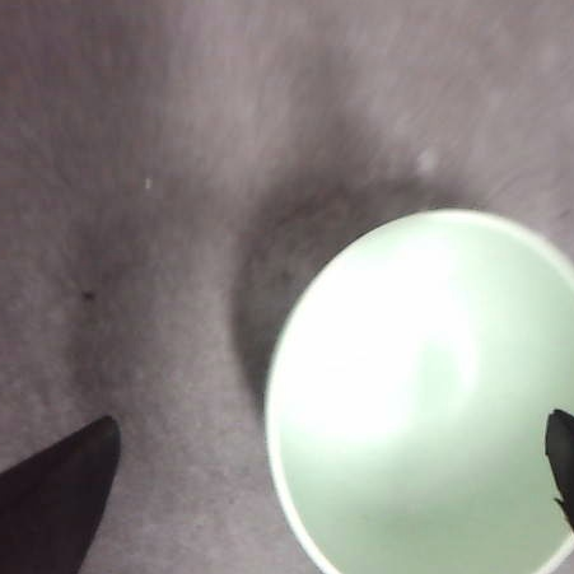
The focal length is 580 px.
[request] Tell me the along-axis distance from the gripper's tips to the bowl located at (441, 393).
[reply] 0.115 meters
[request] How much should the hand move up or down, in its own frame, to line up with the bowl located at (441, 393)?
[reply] Down by 0.059 meters
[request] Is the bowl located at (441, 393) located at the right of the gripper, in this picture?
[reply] Yep
